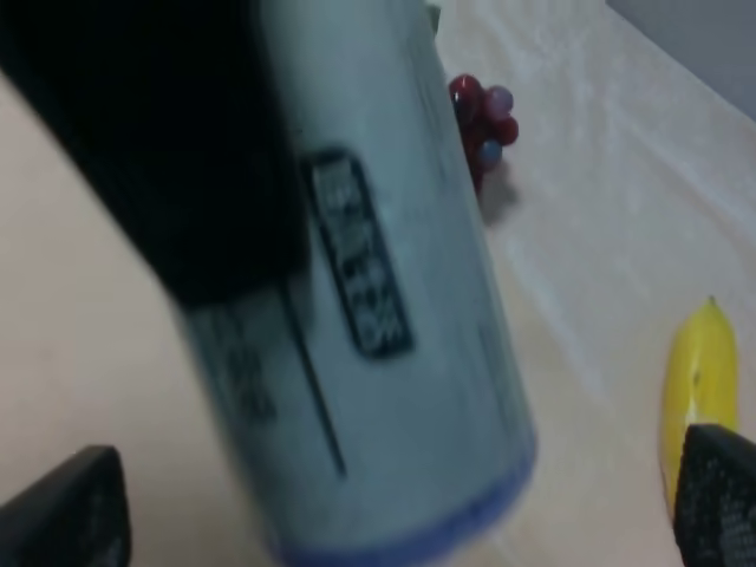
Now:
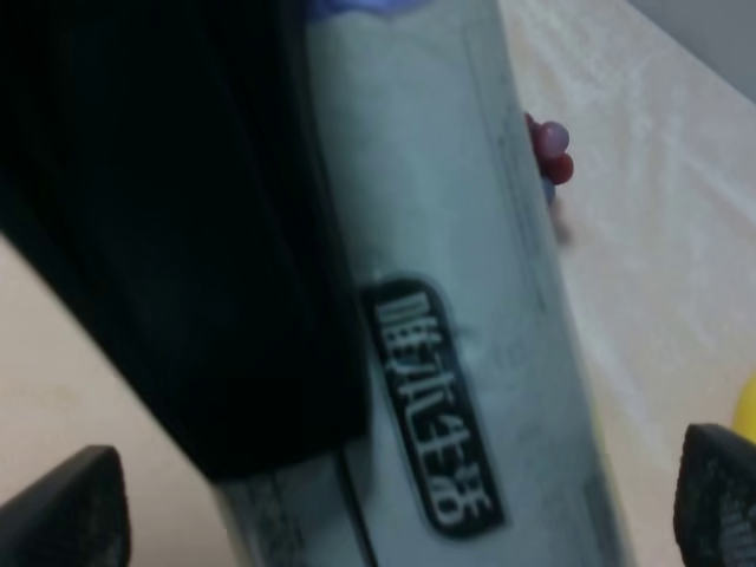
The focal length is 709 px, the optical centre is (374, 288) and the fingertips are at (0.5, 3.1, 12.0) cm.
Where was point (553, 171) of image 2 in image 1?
[500, 133]
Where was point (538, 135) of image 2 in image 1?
[484, 98]
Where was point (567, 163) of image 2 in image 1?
[512, 125]
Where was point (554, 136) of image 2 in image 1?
[499, 99]
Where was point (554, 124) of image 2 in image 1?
[499, 88]
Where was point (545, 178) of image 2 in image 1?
[491, 141]
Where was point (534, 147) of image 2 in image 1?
[480, 109]
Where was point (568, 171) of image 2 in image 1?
[513, 133]
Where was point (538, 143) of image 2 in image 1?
[484, 105]
